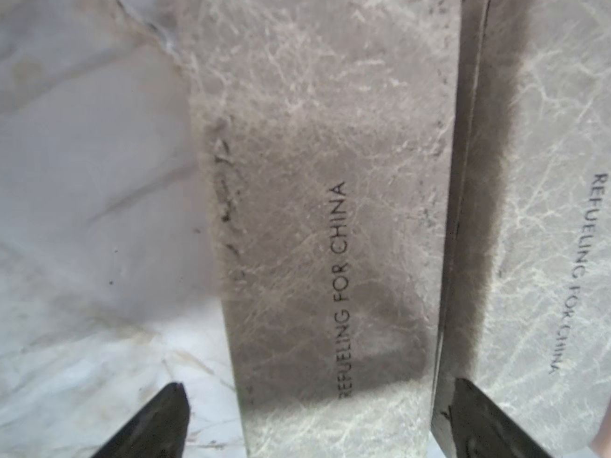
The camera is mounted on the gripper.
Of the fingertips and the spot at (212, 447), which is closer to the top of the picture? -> The fingertips.
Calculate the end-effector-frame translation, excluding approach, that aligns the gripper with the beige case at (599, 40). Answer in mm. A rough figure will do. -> Right 68 mm and up 90 mm.
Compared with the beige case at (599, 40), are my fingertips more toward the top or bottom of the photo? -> Bottom.
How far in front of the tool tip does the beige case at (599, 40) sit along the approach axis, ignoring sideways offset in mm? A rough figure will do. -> 24 mm.
